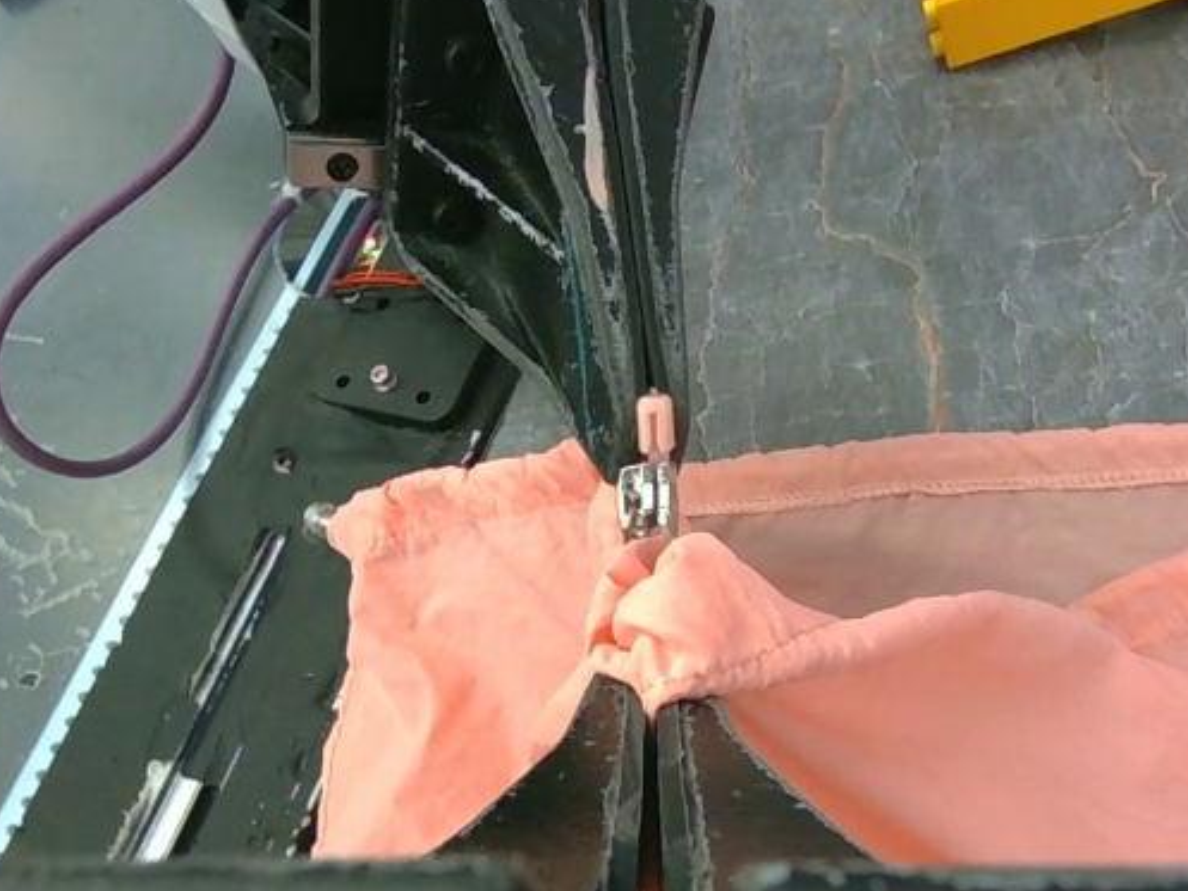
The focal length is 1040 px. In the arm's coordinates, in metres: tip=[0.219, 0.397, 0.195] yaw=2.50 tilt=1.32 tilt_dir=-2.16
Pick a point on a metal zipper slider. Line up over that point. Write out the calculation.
Metal zipper slider: pixel (646, 483)
Going straight down, the gripper lands at: (655, 676)
Offset right in the picture ≈ -0.001 m
Offset up in the picture ≈ 0.029 m
Picture right, in the arm's axes = (cos(yaw), sin(yaw)) = (cos(2.50), sin(2.50)) = (-0.801, 0.598)
Picture up, in the arm's axes = (-sin(yaw), cos(yaw)) = (-0.598, -0.801)
Move = offset right · picture right + offset up · picture up = -0.001 · (-0.801, 0.598) + 0.029 · (-0.598, -0.801) = (-0.017, -0.024) m
Goal = tip + move = (0.219, 0.397) + (-0.017, -0.024) = (0.202, 0.373) m
Distance to move = √((-0.017)² + (-0.024)²) = 0.029 m
Lined up to begin with (within 0.02 m)? 0.029 ≥ 0.02, so no
